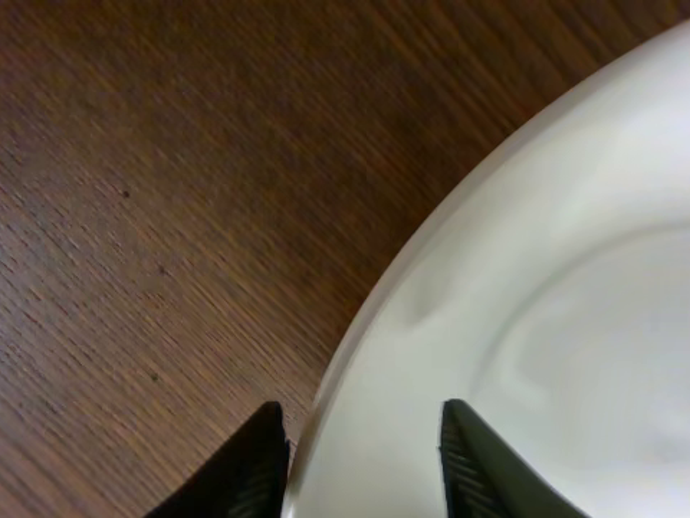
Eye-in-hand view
the point at x=666, y=474 observed depth:
11.9 cm
the point at x=85, y=259 camera distance:
11.8 cm
nearest to cam (the point at x=578, y=409|the point at x=502, y=459):
the point at x=502, y=459
depth at the point at x=370, y=30:
10.5 cm
camera range to the point at x=108, y=105:
11.0 cm
